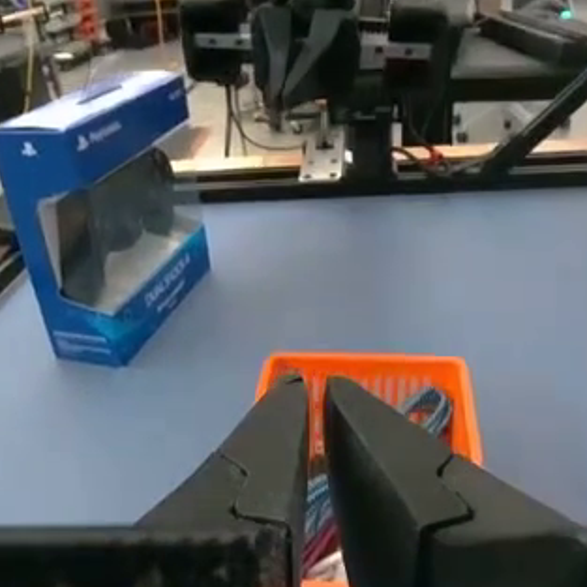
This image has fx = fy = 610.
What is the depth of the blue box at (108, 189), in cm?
48.7
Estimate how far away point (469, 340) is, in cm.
49.1
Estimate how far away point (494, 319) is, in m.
0.516
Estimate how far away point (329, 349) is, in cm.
49.3
